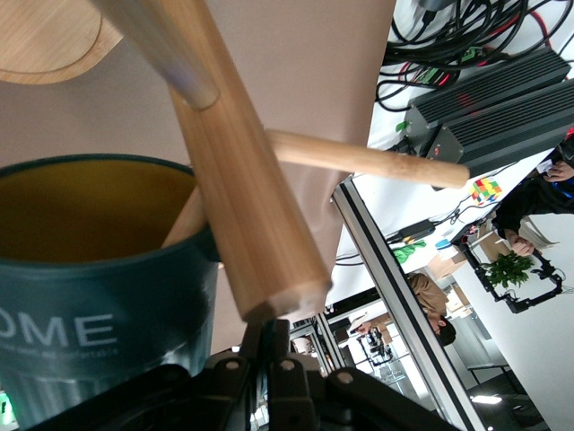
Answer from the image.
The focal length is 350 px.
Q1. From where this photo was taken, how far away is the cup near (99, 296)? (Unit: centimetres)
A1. 8.9 cm

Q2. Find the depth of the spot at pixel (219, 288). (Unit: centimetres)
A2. 91.8 cm

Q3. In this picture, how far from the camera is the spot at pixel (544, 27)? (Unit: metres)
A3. 0.519 m

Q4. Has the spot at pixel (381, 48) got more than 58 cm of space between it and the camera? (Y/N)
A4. N

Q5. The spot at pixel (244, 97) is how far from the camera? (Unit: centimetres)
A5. 10.8 cm

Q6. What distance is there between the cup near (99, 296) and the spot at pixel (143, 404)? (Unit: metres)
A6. 0.034 m

